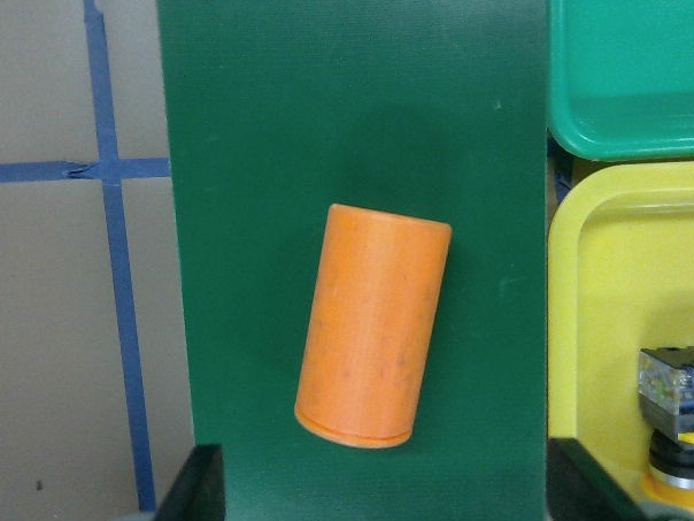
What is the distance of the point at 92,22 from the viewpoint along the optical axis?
271 millimetres

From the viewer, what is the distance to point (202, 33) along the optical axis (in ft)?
0.666

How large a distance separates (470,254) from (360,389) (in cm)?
7.1

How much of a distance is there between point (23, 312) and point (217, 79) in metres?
0.182

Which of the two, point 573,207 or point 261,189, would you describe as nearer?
point 261,189

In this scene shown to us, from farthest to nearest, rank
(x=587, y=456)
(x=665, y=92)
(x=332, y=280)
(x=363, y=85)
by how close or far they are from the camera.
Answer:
(x=665, y=92) → (x=363, y=85) → (x=332, y=280) → (x=587, y=456)

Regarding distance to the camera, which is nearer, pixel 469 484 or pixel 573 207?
pixel 469 484

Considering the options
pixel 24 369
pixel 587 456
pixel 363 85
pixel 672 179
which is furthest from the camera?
pixel 24 369

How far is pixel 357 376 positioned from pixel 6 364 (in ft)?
0.733

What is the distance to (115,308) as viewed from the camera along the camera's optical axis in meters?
0.290

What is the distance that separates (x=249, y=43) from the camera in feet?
0.669

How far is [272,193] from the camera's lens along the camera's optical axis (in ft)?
0.690

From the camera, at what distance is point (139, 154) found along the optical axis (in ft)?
0.916

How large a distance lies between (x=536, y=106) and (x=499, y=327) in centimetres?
8.8

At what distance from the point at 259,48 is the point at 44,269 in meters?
0.177

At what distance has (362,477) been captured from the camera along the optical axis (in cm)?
22.6

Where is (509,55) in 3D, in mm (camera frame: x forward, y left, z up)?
(204, -62, 78)

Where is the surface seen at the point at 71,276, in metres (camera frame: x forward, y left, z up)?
(0.288, 0.149, -0.009)

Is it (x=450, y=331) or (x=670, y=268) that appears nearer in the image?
(x=450, y=331)

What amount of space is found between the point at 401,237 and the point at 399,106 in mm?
60

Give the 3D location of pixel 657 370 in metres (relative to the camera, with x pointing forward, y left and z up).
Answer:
(0.275, -0.160, -0.057)

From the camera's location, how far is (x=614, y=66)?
0.891 ft

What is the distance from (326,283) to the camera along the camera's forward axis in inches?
7.37
